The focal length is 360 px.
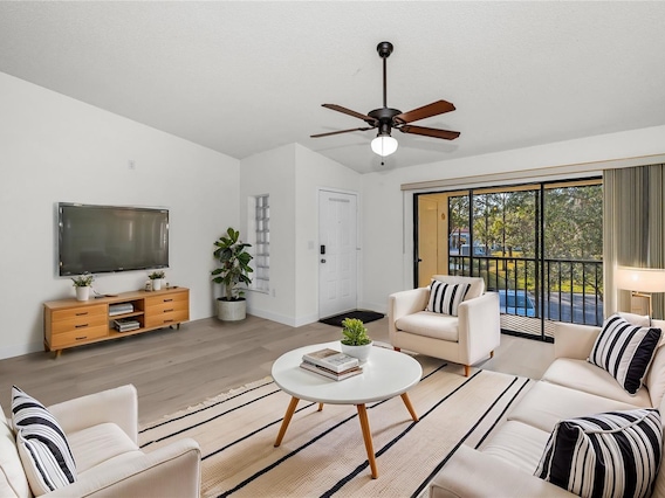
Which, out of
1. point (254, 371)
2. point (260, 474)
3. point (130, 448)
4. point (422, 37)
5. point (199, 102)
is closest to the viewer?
point (130, 448)

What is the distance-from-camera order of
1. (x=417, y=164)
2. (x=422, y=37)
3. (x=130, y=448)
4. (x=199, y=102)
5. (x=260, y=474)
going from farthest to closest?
(x=417, y=164)
(x=199, y=102)
(x=422, y=37)
(x=260, y=474)
(x=130, y=448)

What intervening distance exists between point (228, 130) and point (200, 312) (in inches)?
105

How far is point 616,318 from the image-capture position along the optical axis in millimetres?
2275

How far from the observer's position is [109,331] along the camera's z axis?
13.8 ft

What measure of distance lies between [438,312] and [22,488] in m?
3.33

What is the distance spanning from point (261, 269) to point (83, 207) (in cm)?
242

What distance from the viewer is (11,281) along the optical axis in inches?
151

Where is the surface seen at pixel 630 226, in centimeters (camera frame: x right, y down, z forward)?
(296, -23, 348)

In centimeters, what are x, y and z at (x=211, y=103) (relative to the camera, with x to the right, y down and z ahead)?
(-132, -160, 399)

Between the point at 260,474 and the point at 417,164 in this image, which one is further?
the point at 417,164

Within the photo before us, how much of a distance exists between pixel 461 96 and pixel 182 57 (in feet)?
8.21

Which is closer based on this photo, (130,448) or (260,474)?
(130,448)

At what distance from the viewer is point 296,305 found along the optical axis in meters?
4.94

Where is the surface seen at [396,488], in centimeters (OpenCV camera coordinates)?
(32, 120, 179)

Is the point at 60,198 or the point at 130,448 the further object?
the point at 60,198

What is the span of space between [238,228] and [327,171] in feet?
5.65

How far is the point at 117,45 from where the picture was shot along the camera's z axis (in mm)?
3066

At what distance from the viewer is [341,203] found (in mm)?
5741

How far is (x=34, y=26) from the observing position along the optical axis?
2.94 metres

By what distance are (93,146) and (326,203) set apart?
298 centimetres

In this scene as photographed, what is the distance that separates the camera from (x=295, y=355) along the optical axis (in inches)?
97.0

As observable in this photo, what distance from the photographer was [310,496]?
175 centimetres
